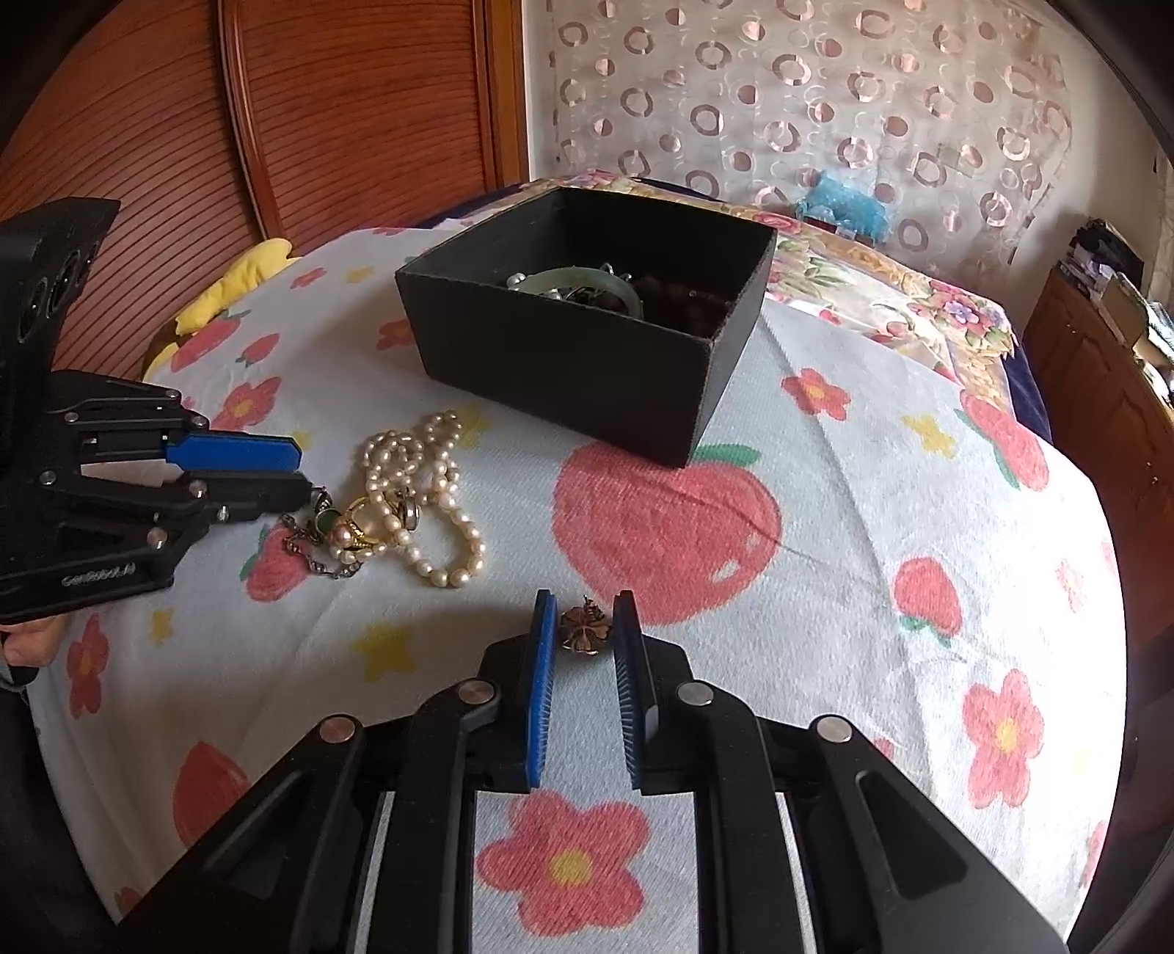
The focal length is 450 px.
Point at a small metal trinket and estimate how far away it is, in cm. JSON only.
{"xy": [585, 627], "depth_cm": 12.3}
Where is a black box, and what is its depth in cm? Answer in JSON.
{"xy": [637, 385], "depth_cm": 13.9}
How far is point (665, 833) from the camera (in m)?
0.092
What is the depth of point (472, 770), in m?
0.066
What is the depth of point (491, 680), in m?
0.084
